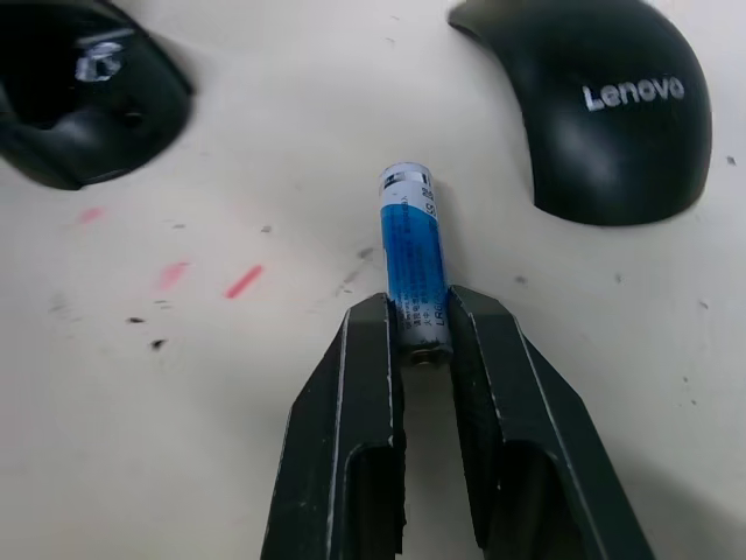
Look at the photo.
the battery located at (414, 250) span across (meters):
0.013
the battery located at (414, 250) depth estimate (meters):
0.102
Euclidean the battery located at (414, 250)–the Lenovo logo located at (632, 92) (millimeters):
72
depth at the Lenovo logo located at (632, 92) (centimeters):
11.5
